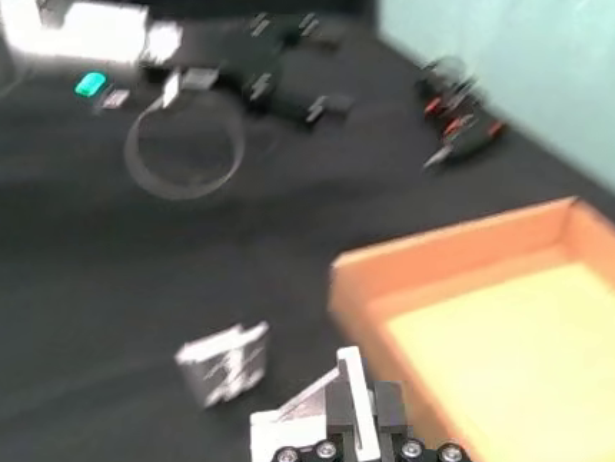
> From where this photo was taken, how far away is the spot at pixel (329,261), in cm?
Depth: 40.6 cm.
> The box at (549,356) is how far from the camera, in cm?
Around 35.0 cm.
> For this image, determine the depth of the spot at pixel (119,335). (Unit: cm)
About 34.0 cm.
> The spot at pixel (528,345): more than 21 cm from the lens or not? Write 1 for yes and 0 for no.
1
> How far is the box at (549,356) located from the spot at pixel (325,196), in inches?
Roughly 8.3 in.
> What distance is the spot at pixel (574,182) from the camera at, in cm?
Roughly 51.8 cm from the viewpoint.
